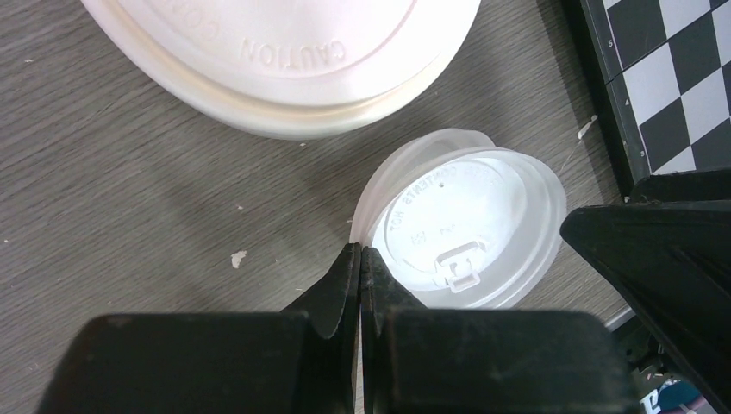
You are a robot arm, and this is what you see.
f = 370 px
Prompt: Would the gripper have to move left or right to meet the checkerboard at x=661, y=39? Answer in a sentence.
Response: I'm going with right.

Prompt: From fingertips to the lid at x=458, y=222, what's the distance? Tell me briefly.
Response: 4.5 centimeters.

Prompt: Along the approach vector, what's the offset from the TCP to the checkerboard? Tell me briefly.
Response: Approximately 13.4 centimeters.

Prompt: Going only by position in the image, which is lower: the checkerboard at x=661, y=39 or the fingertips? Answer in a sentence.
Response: The fingertips are lower in the image.

